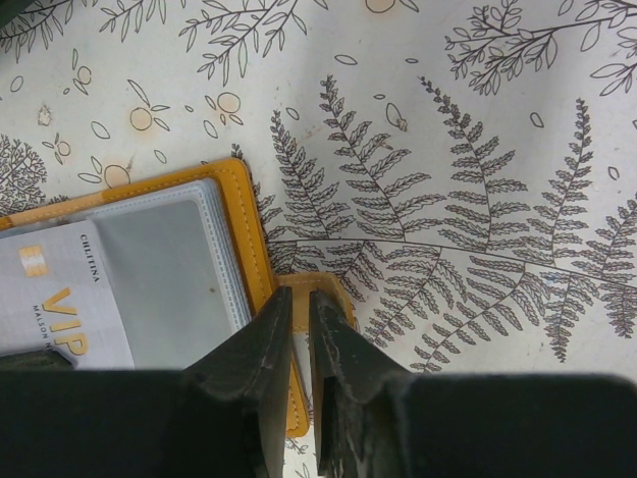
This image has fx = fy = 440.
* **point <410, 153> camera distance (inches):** 5.4
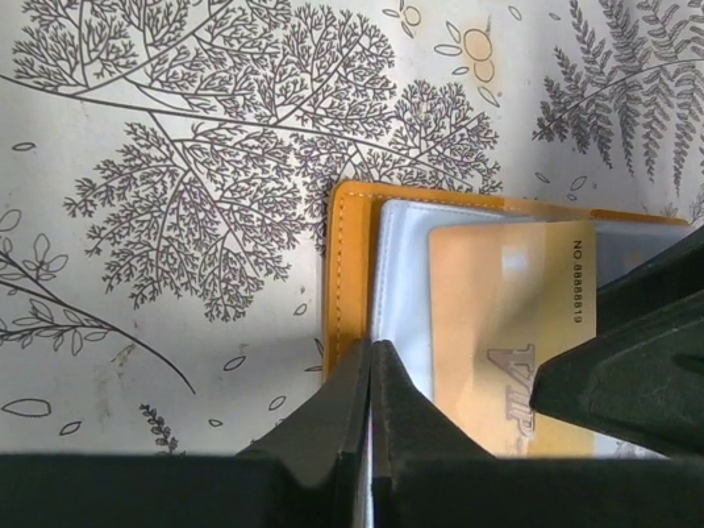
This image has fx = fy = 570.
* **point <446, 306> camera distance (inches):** 6.3
